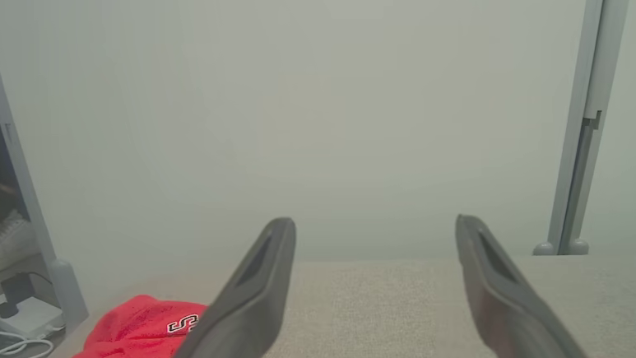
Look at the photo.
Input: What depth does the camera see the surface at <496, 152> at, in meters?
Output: 0.696
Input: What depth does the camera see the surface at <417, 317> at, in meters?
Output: 0.371
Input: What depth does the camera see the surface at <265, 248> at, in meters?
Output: 0.095
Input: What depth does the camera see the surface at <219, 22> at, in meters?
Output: 0.673
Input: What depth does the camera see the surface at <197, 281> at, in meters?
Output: 0.500
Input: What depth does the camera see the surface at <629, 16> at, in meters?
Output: 0.603
